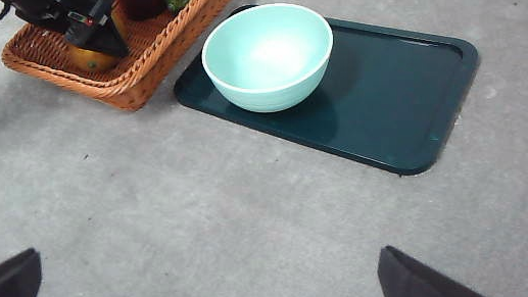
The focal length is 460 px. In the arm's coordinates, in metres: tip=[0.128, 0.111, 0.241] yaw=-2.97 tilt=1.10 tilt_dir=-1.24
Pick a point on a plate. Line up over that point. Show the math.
Plate: pixel (384, 103)
Where the gripper would land: below the image
Offset right in the image ~ 0.101 m
Offset up in the image ~ 0.249 m
Image right, in the arm's axes = (cos(yaw), sin(yaw)) = (cos(-2.97), sin(-2.97)) = (-0.985, -0.171)
Image up, in the arm's axes = (-sin(yaw), cos(yaw)) = (0.171, -0.985)
Move = offset right * image right + offset up * image up = 0.101 * (-0.985, -0.171) + 0.249 * (0.171, -0.985) = (-0.057, -0.263) m
New position = tip + move = (0.128, 0.111) + (-0.057, -0.263) = (0.071, -0.152) m
Length of the move = sqrt((-0.057)**2 + (-0.263)**2) = 0.269 m
Lined up before moving (within 0.02 m)? 0.269 >= 0.02, so no
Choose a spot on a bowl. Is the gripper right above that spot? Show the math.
Bowl: pixel (268, 55)
Where the gripper would land: below the image
Offset right in the image ~ 0.004 m
Offset up in the image ~ 0.324 m
Image right, in the arm's axes = (cos(yaw), sin(yaw)) = (cos(-2.97), sin(-2.97)) = (-0.985, -0.171)
Image up, in the arm's axes = (-sin(yaw), cos(yaw)) = (0.171, -0.985)
Move = offset right * image right + offset up * image up = 0.004 * (-0.985, -0.171) + 0.324 * (0.171, -0.985) = (0.051, -0.320) m
New position = tip + move = (0.128, 0.111) + (0.051, -0.320) = (0.179, -0.209) m
Length of the move = sqrt(0.051**2 + (-0.320)**2) = 0.324 m
Lined up (within 0.02 m)? 0.324 >= 0.02, so no
